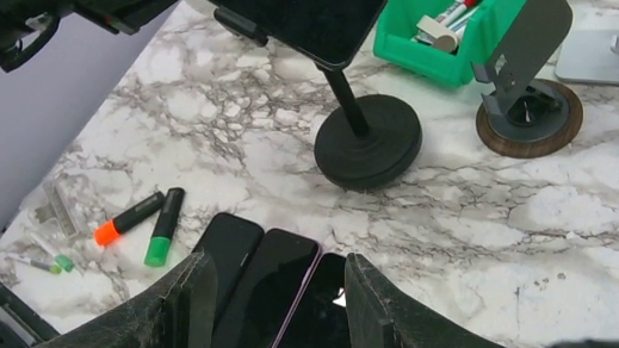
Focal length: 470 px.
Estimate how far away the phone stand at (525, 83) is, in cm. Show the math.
Physical span: about 12.8 cm
Edges: (518, 14), (533, 157)
Span in pixels = sqrt((533 - 518)^2 + (157 - 14)^2) = 144 px
Depth = focal length * physical span / span in pixels = 470 * 12.8 / 144 = 41.8 cm
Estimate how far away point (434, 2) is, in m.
0.556
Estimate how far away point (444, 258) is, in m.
0.420
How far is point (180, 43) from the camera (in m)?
0.791
